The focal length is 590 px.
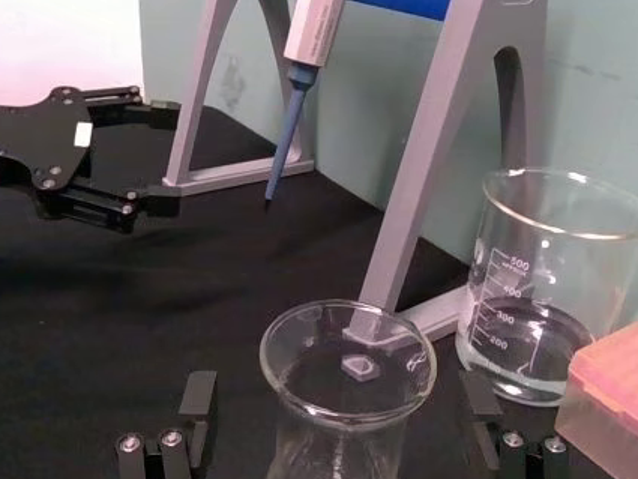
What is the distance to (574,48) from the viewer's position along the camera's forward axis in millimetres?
372

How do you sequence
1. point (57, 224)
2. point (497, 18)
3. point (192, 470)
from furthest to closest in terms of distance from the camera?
point (57, 224), point (497, 18), point (192, 470)

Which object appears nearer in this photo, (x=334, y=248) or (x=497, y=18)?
(x=497, y=18)

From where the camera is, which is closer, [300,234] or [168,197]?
[168,197]

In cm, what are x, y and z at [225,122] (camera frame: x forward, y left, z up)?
(76.9, 12.3, 15.5)

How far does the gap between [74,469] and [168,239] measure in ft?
0.744

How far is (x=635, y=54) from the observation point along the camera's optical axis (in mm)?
342

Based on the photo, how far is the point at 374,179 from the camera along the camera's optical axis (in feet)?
1.875

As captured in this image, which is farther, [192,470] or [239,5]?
[239,5]

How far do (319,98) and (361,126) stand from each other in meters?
0.071

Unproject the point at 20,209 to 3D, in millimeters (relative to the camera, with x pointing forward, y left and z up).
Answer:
(510, 261, 26)

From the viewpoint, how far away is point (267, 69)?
2.271 ft

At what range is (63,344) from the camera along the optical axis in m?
0.366

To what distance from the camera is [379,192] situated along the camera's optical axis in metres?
0.570

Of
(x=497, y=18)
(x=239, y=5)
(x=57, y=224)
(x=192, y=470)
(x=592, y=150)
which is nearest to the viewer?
(x=192, y=470)

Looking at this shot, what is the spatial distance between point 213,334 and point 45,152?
15.2cm

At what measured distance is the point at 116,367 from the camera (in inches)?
13.88

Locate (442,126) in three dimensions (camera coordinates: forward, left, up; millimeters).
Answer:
(313, -65, 60)

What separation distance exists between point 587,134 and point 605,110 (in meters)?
0.019

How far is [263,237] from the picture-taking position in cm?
50.2

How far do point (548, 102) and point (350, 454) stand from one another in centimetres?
32.6

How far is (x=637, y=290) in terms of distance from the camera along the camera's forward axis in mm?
378

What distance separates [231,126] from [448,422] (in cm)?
51.8
